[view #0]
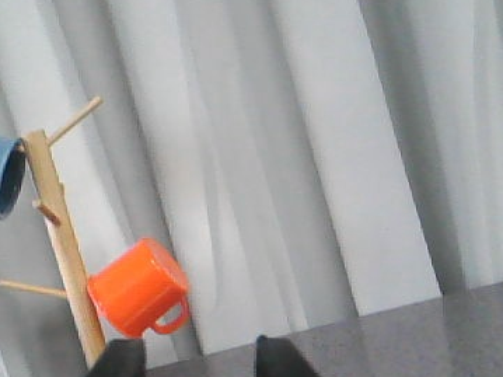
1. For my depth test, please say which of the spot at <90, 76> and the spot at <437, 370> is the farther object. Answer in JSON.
{"estimate": "spot at <90, 76>"}
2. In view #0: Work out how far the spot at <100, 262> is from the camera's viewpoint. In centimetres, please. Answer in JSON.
{"estimate_cm": 74.8}
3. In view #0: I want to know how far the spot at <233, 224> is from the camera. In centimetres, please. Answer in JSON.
{"estimate_cm": 75.6}
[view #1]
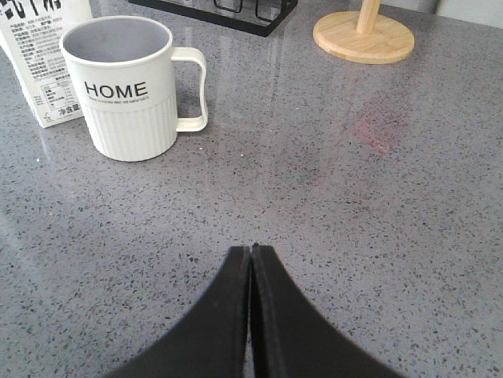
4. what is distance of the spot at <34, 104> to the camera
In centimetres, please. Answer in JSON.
{"estimate_cm": 34.4}
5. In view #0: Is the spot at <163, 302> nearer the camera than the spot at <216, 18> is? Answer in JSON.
{"estimate": true}
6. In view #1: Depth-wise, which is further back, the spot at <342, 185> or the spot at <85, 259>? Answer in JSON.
{"estimate": "spot at <342, 185>"}
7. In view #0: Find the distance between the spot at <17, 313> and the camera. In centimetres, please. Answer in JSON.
{"estimate_cm": 77.7}
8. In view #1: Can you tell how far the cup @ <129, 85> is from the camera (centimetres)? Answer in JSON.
{"estimate_cm": 29.1}
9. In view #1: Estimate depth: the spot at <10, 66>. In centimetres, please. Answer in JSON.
{"estimate_cm": 42.5}
